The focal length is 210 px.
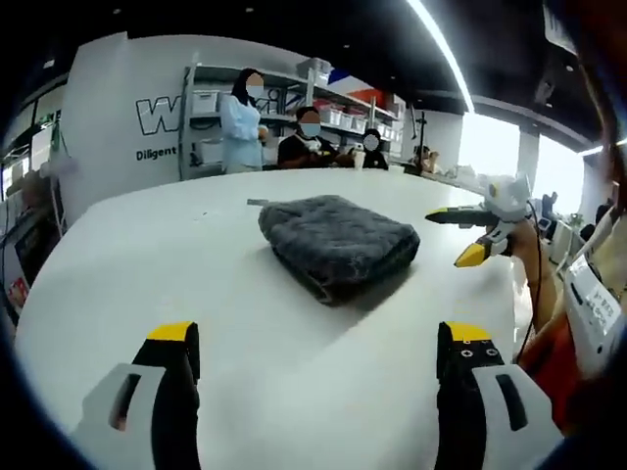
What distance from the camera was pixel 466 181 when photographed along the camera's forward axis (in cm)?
265.4

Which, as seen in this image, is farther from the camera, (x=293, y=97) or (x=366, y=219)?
(x=293, y=97)

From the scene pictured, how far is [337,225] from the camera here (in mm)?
258

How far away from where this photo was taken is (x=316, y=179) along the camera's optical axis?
0.929m

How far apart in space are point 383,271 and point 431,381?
14.4 centimetres

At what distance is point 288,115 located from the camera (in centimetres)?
281.9

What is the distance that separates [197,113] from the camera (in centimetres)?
151.2

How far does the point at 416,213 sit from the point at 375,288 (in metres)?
0.406

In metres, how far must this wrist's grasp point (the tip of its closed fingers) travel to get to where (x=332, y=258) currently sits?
0.080

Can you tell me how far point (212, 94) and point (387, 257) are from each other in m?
2.212

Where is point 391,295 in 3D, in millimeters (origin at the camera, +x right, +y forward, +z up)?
(89, 231, -72)

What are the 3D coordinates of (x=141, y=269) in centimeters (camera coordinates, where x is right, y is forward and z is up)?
(-25.6, 21.9, -5.0)

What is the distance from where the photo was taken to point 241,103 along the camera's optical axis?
1.288 meters

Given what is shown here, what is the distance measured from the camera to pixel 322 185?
80.7 centimetres

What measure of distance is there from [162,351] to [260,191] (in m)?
0.632

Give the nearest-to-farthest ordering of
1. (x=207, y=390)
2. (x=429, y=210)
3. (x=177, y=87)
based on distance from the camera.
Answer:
(x=207, y=390) < (x=429, y=210) < (x=177, y=87)

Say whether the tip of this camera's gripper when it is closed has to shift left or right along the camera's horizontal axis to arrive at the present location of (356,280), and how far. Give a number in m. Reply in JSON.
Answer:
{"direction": "right", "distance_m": 0.040}

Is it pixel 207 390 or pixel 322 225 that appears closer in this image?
pixel 207 390

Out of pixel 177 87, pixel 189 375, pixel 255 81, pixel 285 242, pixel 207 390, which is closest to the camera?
pixel 189 375

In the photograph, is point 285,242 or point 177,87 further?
point 177,87

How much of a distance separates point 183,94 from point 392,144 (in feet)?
14.869

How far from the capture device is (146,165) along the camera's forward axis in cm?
171.8

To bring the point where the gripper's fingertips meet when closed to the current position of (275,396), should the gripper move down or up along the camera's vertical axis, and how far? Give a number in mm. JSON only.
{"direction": "down", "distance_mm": 66}

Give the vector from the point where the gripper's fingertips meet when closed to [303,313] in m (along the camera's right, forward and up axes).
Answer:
(-0.012, 0.074, -0.029)

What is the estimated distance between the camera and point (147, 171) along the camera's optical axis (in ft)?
5.739

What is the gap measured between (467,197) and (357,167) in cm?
87.0

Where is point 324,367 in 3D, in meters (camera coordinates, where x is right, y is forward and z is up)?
(0.006, 0.142, -0.106)
